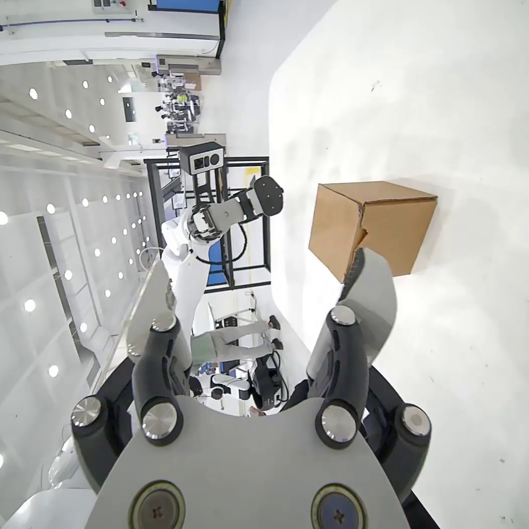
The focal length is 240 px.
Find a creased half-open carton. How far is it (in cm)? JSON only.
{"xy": [386, 217], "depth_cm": 21.1}
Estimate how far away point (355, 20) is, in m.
0.276
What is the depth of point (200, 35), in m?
3.228
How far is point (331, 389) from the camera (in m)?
0.063
